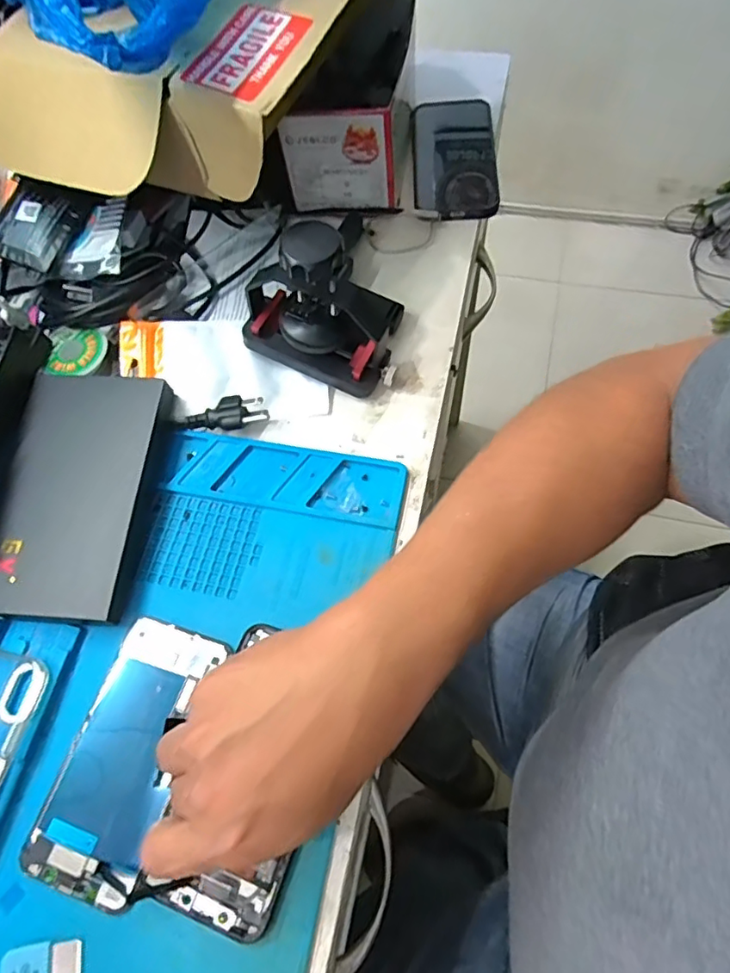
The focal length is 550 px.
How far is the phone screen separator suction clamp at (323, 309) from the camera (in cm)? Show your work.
Edges: (246, 287), (389, 351)
Actual span: about 11.2 cm
Span in pixels = sqrt((389 - 246)^2 + (351 - 287)^2) = 157 px
Distance = focal length * actual span / span in pixels = 550 * 11.2 / 157 = 39.2 cm
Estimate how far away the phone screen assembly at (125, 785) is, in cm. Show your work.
Edges: (197, 634), (79, 900)
Actual span: about 17.2 cm
Span in pixels = sqrt((197 - 79)^2 + (900 - 634)^2) = 291 px
Distance = focal length * actual span / span in pixels = 550 * 17.2 / 291 = 32.5 cm
